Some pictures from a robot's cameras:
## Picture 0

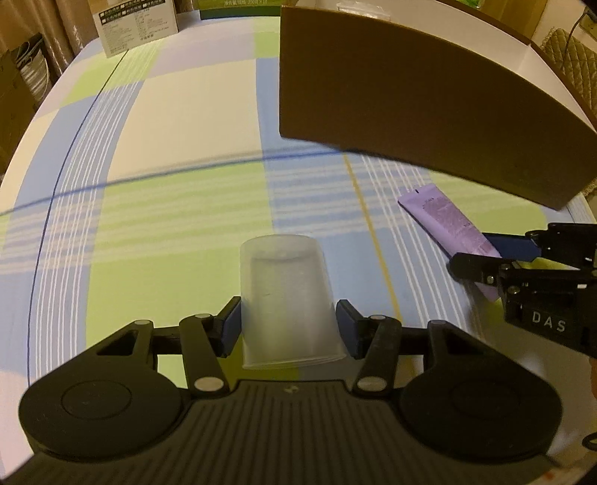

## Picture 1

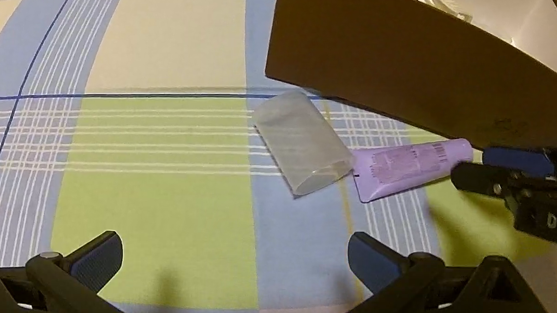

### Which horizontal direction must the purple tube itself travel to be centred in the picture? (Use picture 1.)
left

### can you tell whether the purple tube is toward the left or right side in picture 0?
right

